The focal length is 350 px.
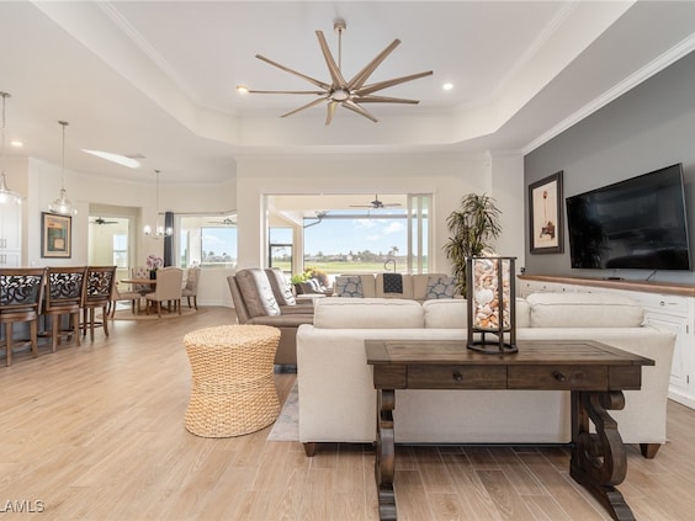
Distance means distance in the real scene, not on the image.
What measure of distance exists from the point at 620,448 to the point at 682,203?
2.41m

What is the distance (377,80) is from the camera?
4.42 meters

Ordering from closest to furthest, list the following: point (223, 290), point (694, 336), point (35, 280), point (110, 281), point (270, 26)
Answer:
1. point (694, 336)
2. point (270, 26)
3. point (35, 280)
4. point (110, 281)
5. point (223, 290)

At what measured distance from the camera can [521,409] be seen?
1.89 meters

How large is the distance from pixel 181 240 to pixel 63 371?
566 cm

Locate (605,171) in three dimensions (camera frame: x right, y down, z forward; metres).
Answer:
(2.88, -0.99, 3.87)

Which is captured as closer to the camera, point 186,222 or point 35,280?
point 35,280

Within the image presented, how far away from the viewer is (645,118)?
333cm

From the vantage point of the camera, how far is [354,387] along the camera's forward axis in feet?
6.21

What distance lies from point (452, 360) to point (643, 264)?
115 inches

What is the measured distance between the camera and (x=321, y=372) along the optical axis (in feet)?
6.22

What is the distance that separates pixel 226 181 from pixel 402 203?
188 inches

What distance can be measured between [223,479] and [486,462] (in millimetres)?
1370

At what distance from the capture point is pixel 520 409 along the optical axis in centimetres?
189

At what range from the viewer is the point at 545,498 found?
1.60 m

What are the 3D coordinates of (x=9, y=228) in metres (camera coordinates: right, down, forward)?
(-5.78, -0.55, 6.13)

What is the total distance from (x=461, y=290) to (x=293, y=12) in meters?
4.23

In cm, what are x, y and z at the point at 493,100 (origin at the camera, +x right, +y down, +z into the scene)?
(200, -219, 478)

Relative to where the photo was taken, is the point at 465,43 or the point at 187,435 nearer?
the point at 187,435

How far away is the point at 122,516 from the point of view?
1509 mm

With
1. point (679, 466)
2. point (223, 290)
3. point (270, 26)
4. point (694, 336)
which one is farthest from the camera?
point (223, 290)

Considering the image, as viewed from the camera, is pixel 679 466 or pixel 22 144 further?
pixel 22 144

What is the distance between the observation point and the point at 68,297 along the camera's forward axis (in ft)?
14.6
